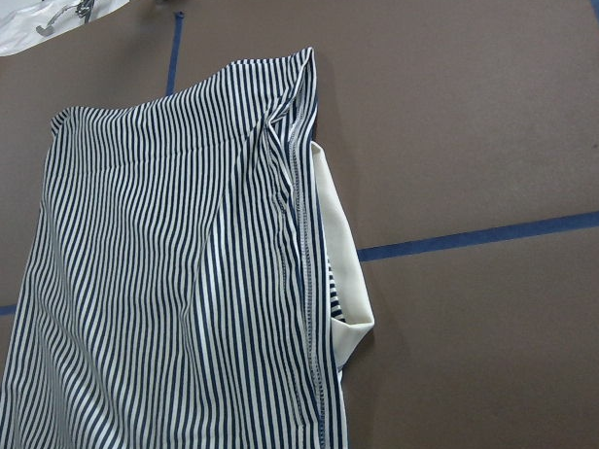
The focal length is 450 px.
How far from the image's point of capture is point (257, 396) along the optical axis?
12.33 inches

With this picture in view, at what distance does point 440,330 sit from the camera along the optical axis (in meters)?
0.29

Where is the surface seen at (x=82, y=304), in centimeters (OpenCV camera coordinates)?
(-19.6, 7.2, 40.3)

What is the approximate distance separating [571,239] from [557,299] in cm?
4.1

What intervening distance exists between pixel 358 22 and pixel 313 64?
0.06m

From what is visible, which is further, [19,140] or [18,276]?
[19,140]

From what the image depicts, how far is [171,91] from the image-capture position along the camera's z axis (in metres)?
0.50

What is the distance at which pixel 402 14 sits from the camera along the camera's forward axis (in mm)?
414

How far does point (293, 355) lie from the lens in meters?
0.31

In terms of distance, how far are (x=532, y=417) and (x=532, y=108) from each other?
0.21 metres

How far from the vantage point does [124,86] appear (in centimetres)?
53.2

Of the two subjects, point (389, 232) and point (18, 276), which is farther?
point (18, 276)

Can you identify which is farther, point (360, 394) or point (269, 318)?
point (269, 318)

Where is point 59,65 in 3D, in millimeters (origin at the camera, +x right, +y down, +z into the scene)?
(-324, -215, 605)

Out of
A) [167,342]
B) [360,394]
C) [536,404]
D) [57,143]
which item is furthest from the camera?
[57,143]

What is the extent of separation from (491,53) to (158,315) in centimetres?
34.6

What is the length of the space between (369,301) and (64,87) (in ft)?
1.64

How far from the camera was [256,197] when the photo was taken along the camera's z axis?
38.6cm

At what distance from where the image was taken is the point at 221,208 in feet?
1.25

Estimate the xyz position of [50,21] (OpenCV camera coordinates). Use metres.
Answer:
(-0.483, -0.393, 0.866)

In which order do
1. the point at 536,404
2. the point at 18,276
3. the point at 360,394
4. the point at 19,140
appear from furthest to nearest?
1. the point at 19,140
2. the point at 18,276
3. the point at 360,394
4. the point at 536,404

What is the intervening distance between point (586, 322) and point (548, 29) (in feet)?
0.75

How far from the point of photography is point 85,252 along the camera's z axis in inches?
17.30
